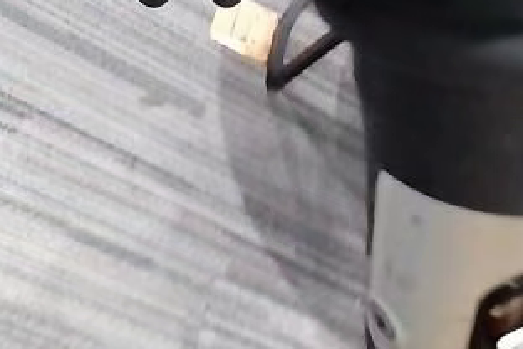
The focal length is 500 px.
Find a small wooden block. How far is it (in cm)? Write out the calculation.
Position in the image: (242, 27)
Endpoints: (217, 13), (270, 39)
Size in pixels = sqrt((270 - 217)^2 + (39 - 13)^2) = 59 px
Actual size ≈ 9.0 cm
Depth = focal length * actual size / size in pixels = 500 * 9.0 / 59 = 76.3 cm
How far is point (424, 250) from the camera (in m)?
0.102
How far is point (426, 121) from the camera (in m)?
0.083
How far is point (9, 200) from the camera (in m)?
0.553
